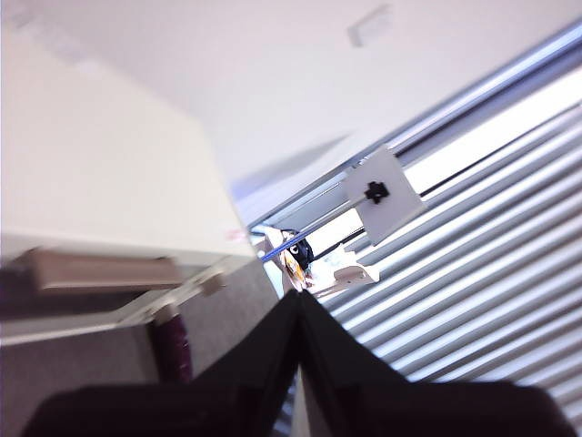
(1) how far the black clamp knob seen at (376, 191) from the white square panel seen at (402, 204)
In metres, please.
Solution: 0.103 metres.
